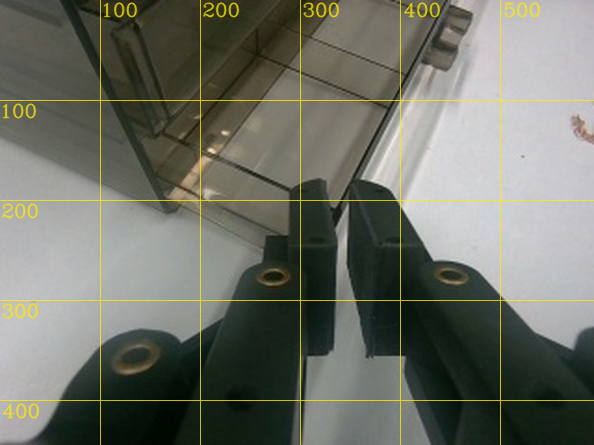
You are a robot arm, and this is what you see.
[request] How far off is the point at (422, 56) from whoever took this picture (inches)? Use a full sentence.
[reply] Measured from the camera, the point at (422, 56) is 6.9 inches away.
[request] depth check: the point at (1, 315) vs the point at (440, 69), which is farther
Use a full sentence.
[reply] Of the two, the point at (1, 315) and the point at (440, 69), the farther is the point at (440, 69).
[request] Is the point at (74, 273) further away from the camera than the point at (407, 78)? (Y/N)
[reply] N
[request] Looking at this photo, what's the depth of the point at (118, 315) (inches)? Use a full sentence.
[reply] The point at (118, 315) lies at roughly 4.7 inches from the camera.
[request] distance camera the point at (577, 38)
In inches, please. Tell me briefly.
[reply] The point at (577, 38) sits 7.7 inches from the camera.
